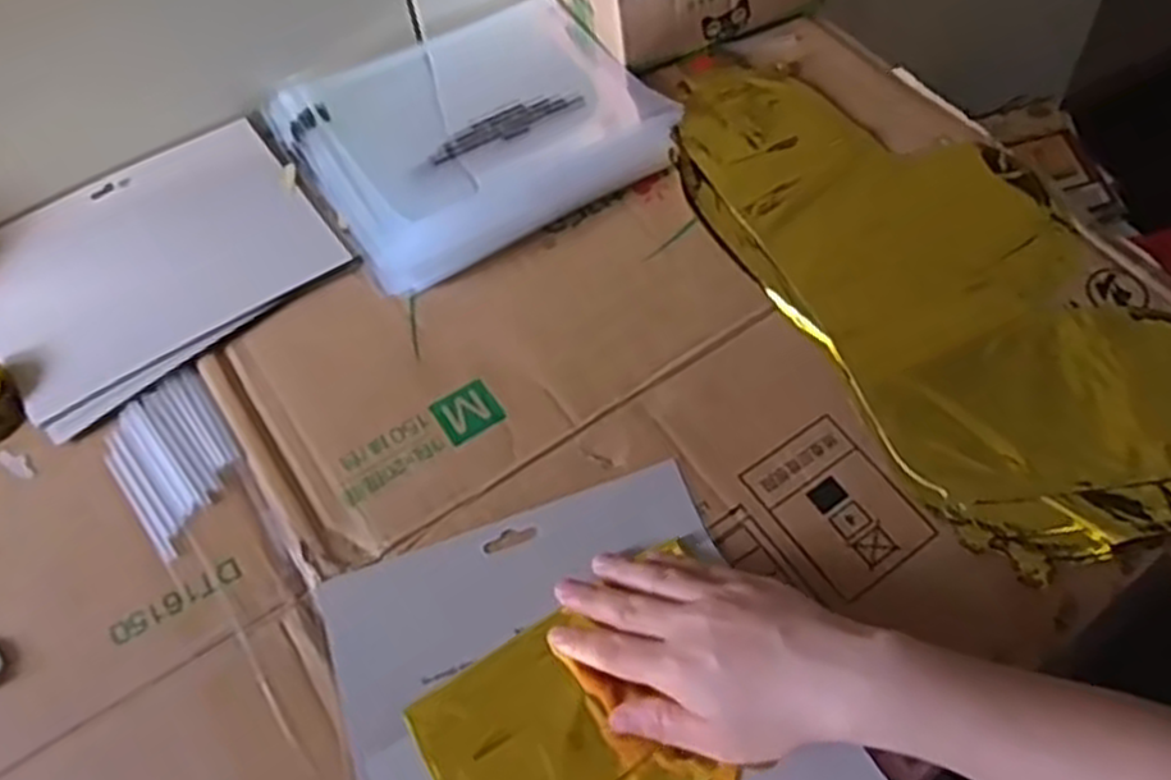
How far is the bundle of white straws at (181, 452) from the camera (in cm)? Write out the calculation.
Edges: (188, 367), (168, 562)
Real size ≈ 10.7 cm
Size in pixels = √((188 - 168)² + (562 - 367)²) = 196 px
Focal length ≈ 980 px
Depth = focal length × real size / size in pixels = 980 × 10.7 / 196 = 53.5 cm
